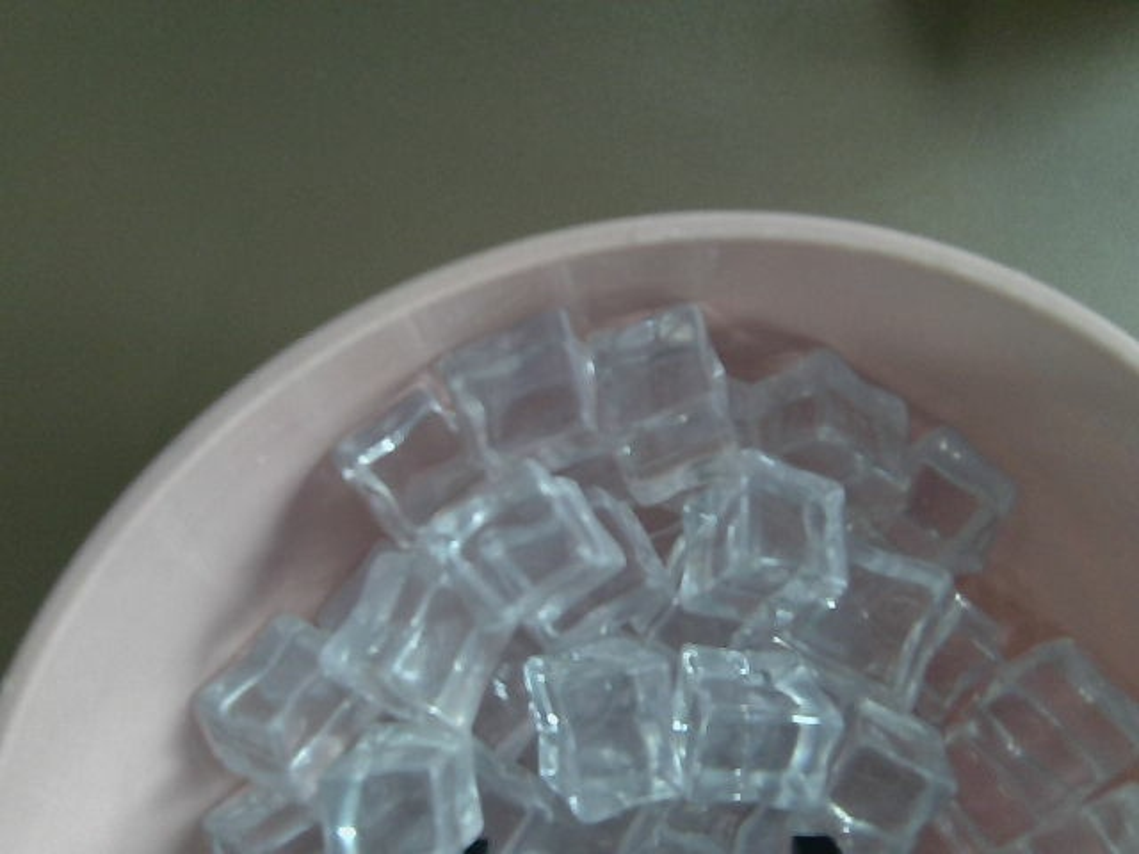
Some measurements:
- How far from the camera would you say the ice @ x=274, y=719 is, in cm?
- about 14.1 cm
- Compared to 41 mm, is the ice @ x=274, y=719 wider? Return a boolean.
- false
